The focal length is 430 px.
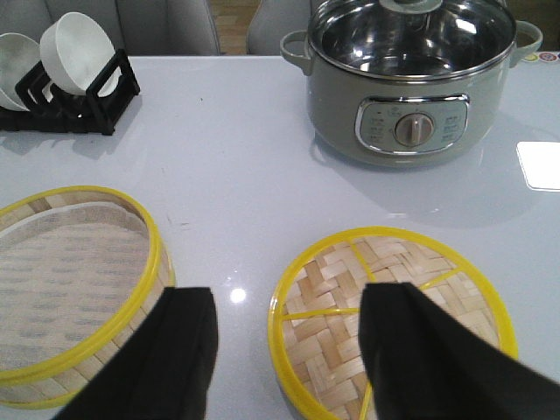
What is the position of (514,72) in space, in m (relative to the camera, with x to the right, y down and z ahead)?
(0.371, -0.200, 0.681)

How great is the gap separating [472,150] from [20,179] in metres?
0.61

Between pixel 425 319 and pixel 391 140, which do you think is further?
pixel 391 140

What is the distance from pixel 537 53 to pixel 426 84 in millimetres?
401

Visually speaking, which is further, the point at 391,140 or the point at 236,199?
the point at 236,199

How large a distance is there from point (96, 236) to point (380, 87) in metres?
0.35

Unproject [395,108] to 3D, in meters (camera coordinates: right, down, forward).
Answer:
(0.126, -0.098, 0.460)

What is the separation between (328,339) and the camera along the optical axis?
378 mm

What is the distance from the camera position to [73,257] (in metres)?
0.46

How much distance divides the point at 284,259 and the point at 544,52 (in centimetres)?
57.9

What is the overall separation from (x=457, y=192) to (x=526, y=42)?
0.20 metres

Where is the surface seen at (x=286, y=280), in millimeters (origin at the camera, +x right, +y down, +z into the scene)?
(9, 81, 436)

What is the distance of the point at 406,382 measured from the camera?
0.08m

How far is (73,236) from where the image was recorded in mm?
483

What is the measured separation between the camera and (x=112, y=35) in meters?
0.93

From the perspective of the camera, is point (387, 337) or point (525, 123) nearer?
point (387, 337)

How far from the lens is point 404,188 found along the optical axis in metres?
0.53

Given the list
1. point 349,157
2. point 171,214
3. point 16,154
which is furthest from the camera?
point 16,154

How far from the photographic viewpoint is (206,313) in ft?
0.32

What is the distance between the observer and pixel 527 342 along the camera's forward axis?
395mm

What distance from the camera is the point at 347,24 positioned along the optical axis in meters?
0.54

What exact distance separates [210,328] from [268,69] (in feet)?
2.27

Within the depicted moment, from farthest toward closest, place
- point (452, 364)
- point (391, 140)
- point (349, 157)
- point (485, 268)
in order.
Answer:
point (349, 157) > point (391, 140) > point (485, 268) > point (452, 364)
